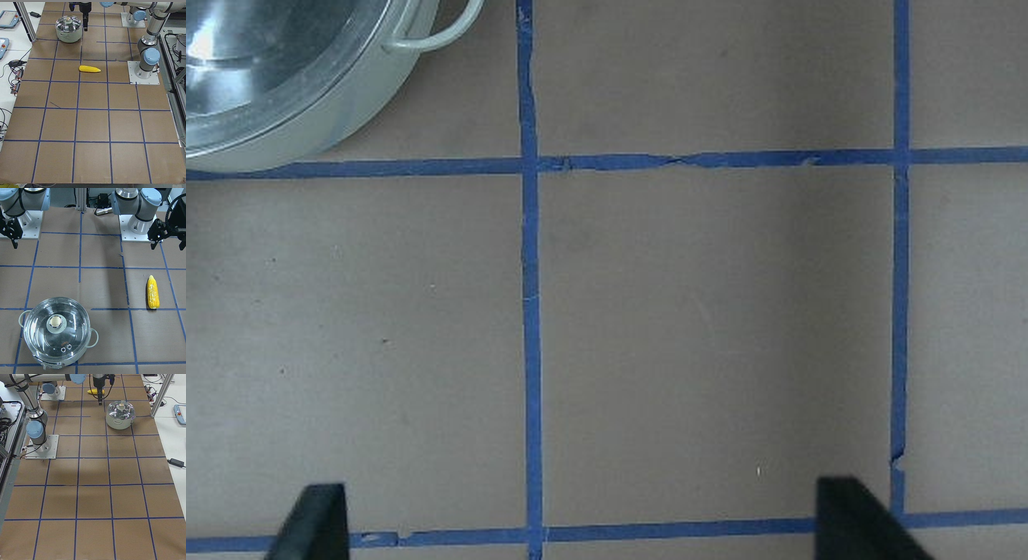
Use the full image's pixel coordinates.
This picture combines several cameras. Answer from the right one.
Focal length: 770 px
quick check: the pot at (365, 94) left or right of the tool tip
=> left
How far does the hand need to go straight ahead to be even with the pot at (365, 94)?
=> ~23.9 centimeters
